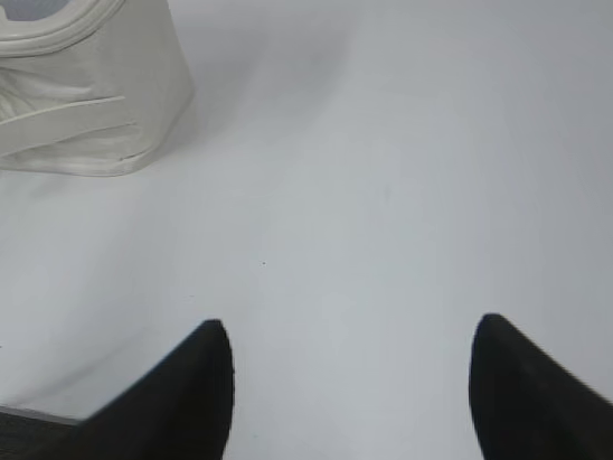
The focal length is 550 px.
Q1. What's the approach distance from the fingertips to the bag at pixel [96, 84]? Give it in m. No need to be exact. Reply in plain English.
A1. Roughly 0.28 meters ahead of the tips.

Q2. Left of the end effector or right of it, where's the bag at pixel [96, 84]? Reply in plain English.
A2. It's left for the bag at pixel [96, 84].

Q3. What up/down adjustment of the end effector, in its own frame, centers it on the bag at pixel [96, 84]? Give it in m. No need to be exact. Reply in plain English.
A3. Should be 0.02 meters up.

